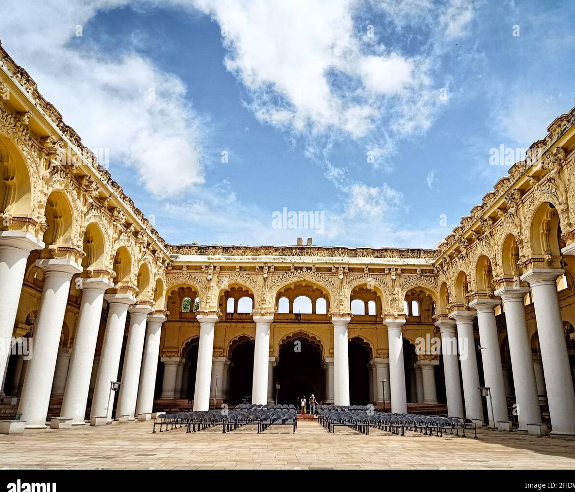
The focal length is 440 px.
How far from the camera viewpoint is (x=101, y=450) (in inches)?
341

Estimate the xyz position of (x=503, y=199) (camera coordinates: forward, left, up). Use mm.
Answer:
(15684, -7827, 1670)

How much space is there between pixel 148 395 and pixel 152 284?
5.36 metres

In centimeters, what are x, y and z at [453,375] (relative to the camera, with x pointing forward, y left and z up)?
(2111, -805, -629)

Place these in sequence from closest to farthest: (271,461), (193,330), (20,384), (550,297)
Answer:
(271,461), (550,297), (20,384), (193,330)

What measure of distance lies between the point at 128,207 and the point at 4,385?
11067mm

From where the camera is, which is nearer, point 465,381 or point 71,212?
point 71,212

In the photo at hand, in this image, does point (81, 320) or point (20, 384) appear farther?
point (20, 384)

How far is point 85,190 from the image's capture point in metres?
15.0

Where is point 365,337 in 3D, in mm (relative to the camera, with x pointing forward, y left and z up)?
(27391, -4896, -5755)

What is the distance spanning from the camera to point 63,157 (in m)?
13.4

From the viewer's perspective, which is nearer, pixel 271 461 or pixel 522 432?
pixel 271 461

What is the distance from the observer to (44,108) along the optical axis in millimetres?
12265

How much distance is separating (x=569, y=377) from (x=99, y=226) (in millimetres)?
16379

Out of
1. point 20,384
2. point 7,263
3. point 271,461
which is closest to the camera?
point 271,461

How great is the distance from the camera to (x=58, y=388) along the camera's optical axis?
2326 cm

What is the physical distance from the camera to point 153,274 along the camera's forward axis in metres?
21.8

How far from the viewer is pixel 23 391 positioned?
43.6 ft

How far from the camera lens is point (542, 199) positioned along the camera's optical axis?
44.3ft

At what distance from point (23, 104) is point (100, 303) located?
788 cm

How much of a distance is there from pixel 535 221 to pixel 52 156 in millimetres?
15169

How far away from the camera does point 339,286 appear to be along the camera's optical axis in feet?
76.8

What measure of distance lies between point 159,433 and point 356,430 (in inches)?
270
